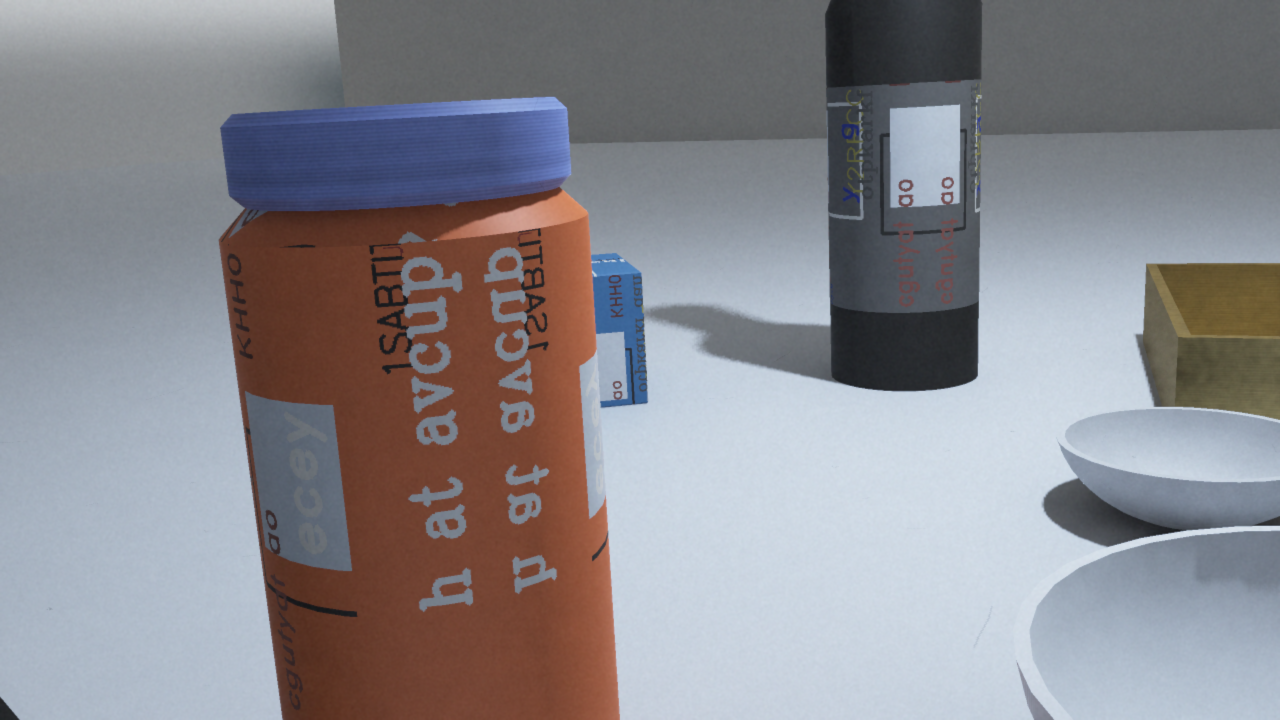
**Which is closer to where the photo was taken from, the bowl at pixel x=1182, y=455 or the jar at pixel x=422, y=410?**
The jar

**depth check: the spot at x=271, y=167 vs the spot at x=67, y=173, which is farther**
The spot at x=67, y=173

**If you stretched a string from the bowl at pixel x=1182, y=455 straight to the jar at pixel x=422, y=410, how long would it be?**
34.6 centimetres

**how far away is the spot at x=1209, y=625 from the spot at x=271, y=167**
22.4 centimetres

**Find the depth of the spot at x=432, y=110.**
17.2 centimetres

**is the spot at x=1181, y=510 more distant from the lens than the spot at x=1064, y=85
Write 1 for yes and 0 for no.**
0

